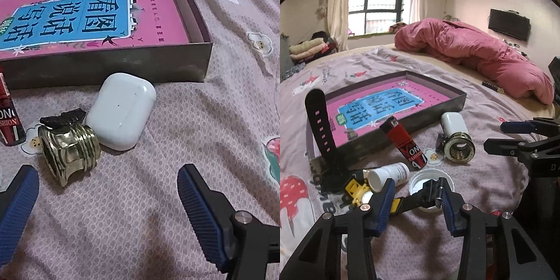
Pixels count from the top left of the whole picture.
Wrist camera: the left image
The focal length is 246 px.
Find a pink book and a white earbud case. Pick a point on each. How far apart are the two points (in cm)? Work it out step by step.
Pink book: at (72, 21), depth ≈ 28.2 cm
White earbud case: at (122, 109), depth ≈ 18.1 cm
Gap across the image ≈ 11.7 cm
Depth gap = 28.2 - 18.1 = 10.1 cm
Distance = √(gap across the image² + depth gap²) = √(11.7² + 10.1²) = 15.5 cm
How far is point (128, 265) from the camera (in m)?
0.124
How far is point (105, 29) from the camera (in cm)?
26.2
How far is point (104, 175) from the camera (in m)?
0.167
